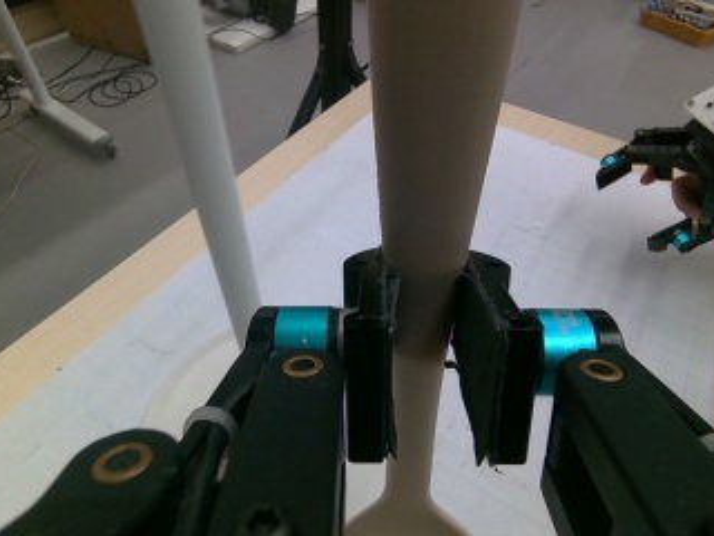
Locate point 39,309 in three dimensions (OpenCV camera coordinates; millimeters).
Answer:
(-825, 107, 1282)

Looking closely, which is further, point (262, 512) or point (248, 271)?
point (248, 271)

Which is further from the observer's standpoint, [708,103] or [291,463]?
[708,103]

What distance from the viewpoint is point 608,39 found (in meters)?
2.42

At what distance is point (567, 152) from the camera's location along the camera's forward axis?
667mm

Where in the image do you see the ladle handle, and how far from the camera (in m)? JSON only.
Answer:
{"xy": [427, 168], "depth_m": 0.075}

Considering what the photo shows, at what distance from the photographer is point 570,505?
0.07m

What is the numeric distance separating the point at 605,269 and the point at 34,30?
2691mm

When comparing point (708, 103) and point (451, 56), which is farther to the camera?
point (708, 103)

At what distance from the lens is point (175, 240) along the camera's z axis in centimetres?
55.3

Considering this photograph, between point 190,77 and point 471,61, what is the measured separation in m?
0.12

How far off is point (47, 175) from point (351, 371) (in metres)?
1.89

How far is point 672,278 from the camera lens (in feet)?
1.68

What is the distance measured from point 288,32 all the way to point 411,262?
103.18 inches

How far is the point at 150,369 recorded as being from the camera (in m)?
0.43

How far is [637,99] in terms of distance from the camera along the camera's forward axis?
79.46 inches

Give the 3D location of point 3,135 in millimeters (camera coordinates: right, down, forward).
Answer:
(-1276, -480, 1785)

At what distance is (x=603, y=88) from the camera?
207.2 cm
